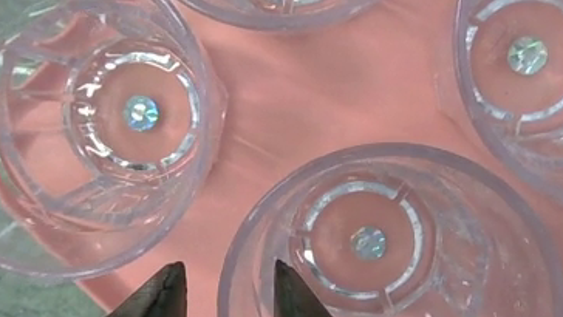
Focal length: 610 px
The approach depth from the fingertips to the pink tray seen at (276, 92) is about ninety-eight millimetres.
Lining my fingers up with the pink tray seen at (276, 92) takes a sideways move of fifteen millimetres right.
